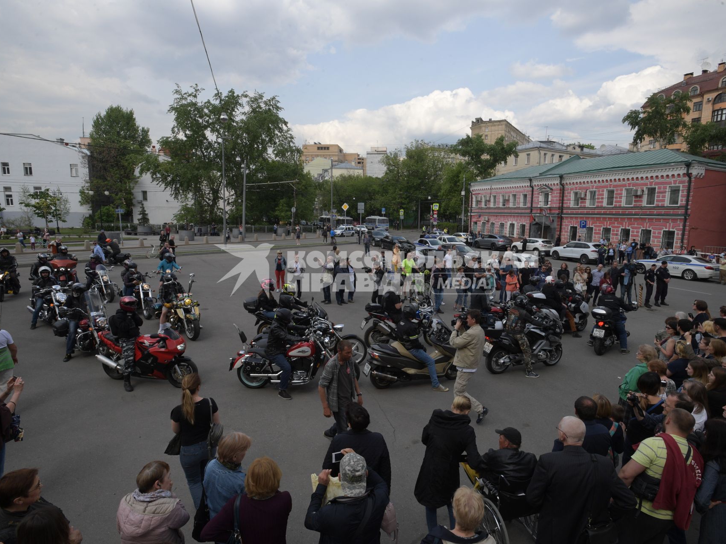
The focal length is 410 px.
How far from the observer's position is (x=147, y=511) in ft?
8.93

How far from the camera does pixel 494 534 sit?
11.0ft

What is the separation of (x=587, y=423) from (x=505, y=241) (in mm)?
32762

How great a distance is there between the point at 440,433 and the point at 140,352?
5.55 meters

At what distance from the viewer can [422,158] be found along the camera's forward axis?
71.8 m

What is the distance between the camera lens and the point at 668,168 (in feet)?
95.4

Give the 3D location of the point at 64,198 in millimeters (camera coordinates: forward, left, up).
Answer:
(50708, 36201, 8932)

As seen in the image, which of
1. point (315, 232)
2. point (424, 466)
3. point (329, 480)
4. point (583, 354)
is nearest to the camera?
point (329, 480)

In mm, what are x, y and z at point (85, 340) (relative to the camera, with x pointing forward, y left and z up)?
(8492, 5646, -1392)

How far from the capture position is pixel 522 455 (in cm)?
330

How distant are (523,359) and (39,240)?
114ft

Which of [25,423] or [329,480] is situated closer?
[329,480]

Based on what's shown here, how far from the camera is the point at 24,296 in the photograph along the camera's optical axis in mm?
13533

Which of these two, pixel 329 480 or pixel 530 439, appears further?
pixel 530 439

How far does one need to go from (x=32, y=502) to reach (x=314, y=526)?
185 cm

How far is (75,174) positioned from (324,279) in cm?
5349

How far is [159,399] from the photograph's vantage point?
6.71 m

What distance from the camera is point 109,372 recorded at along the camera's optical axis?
745 cm

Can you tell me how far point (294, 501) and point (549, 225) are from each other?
40407 mm

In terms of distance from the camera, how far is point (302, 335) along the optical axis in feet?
25.1

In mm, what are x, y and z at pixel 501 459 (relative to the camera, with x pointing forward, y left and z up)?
(3316, -1144, -1540)

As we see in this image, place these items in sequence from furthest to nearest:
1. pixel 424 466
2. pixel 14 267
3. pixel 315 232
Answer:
pixel 315 232, pixel 14 267, pixel 424 466

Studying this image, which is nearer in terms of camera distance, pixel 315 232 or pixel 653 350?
pixel 653 350
